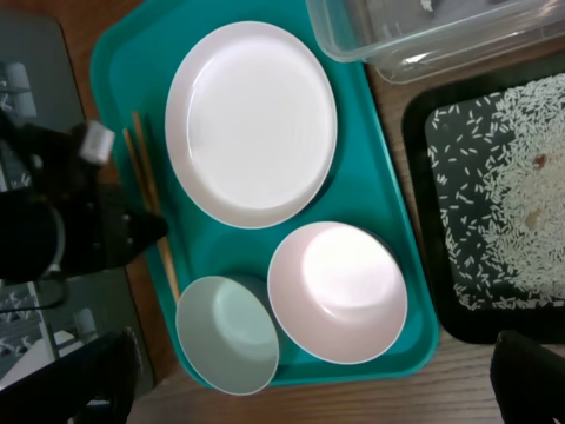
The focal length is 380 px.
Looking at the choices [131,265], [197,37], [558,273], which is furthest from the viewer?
[131,265]

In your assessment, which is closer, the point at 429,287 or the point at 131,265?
the point at 429,287

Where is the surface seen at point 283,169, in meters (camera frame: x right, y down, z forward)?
(0.001, -0.040, 0.359)

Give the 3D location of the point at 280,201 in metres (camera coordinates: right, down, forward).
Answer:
(-0.001, -0.010, 0.366)

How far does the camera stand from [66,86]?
0.47 metres

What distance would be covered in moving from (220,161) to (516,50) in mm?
272

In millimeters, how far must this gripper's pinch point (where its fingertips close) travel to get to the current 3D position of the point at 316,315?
269

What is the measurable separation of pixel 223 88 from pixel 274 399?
331 mm

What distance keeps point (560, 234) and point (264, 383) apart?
292 millimetres

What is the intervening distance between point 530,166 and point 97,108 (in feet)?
1.53

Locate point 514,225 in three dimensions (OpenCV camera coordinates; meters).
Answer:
(0.175, 0.010, 0.273)

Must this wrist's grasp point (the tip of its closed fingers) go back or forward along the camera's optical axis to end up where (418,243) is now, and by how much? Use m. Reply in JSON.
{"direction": "forward", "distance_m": 0.216}

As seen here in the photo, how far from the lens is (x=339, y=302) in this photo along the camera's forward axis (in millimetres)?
349

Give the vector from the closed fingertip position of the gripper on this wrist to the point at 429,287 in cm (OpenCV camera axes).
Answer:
(11.3, 2.8, 21.1)

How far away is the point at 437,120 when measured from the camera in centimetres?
28.9

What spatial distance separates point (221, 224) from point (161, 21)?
0.22m

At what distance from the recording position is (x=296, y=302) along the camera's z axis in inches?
14.17

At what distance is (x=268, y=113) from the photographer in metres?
0.36

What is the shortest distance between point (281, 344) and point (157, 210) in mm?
206

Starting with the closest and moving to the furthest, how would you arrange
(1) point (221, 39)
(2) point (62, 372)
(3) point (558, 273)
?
(2) point (62, 372), (3) point (558, 273), (1) point (221, 39)

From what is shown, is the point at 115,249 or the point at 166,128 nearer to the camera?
the point at 115,249

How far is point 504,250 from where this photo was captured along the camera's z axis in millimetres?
280

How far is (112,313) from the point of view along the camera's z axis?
47.7cm

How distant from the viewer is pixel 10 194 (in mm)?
281

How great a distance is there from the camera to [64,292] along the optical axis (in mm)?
437

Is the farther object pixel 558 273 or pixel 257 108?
pixel 257 108

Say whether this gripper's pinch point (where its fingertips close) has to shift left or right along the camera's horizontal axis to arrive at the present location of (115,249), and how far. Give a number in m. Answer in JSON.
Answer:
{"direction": "left", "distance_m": 0.139}
